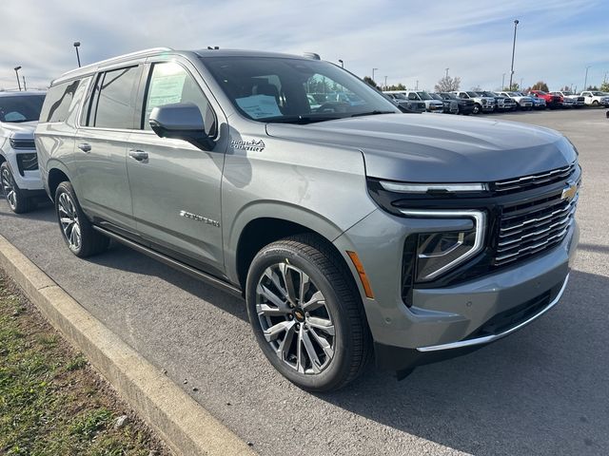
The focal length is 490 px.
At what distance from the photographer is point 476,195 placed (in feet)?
7.09

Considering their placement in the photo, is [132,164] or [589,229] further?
[589,229]

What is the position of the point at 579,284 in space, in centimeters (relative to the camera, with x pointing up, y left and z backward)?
(-46, -225, -399)

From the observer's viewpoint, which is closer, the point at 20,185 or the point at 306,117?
the point at 306,117

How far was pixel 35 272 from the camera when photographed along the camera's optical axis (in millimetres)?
4496

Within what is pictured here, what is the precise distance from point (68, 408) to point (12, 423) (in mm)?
275

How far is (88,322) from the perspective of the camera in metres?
3.43

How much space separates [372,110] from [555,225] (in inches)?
62.7

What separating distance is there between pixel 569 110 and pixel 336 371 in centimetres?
4756

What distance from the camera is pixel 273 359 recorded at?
115 inches

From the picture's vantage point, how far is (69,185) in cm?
510

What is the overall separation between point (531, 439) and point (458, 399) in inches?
16.6

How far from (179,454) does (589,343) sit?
257 centimetres

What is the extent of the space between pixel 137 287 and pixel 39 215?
4310mm

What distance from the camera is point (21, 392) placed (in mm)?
2885

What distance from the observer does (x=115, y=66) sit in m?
4.33

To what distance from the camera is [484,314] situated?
7.35ft

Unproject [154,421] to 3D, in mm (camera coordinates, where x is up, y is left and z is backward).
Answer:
(-1010, 781, -2553)

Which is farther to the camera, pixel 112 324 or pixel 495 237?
pixel 112 324

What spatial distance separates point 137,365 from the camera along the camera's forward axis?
9.44 feet

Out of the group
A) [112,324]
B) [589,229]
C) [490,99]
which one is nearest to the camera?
[112,324]

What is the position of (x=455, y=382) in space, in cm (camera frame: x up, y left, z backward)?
(-89, -87, -282)

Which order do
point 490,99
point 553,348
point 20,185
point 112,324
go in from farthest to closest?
point 490,99
point 20,185
point 112,324
point 553,348
